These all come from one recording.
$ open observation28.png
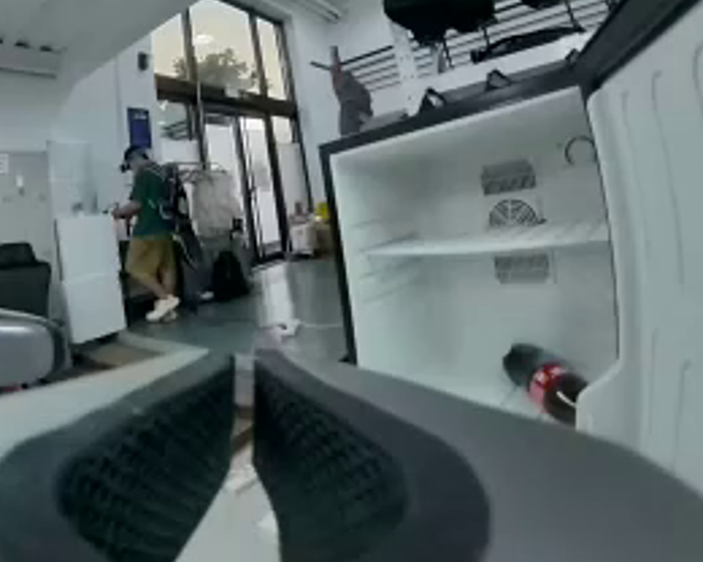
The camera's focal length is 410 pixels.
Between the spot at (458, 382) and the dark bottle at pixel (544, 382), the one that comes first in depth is the dark bottle at pixel (544, 382).
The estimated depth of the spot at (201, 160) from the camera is 449.7 cm.
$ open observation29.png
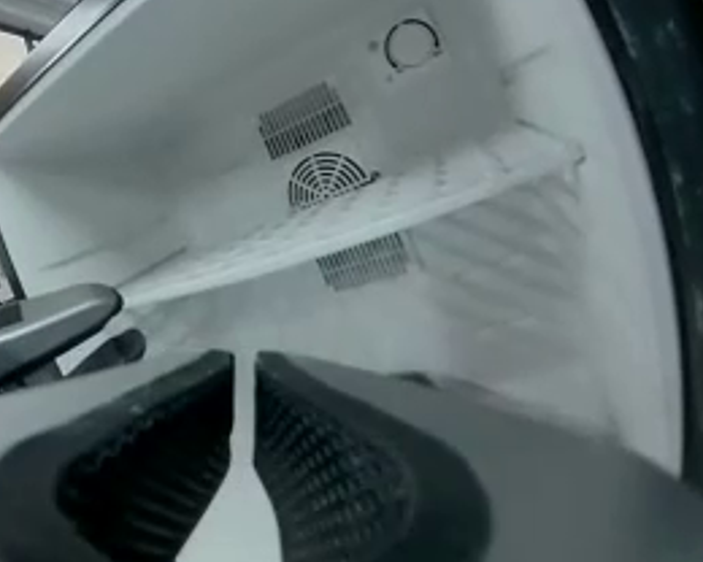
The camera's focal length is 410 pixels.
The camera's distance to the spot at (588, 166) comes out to 17.9 cm.
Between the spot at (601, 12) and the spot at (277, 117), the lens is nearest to the spot at (601, 12).
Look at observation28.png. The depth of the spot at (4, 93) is 236.6 cm.
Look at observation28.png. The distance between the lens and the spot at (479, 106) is 45.5 cm.
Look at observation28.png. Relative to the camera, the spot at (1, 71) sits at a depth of 230.3 cm.
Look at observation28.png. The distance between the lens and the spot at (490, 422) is 8.6 cm.
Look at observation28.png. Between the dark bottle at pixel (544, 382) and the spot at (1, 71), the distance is 405.7 cm.
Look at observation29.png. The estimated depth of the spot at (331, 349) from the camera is 46.4 cm.
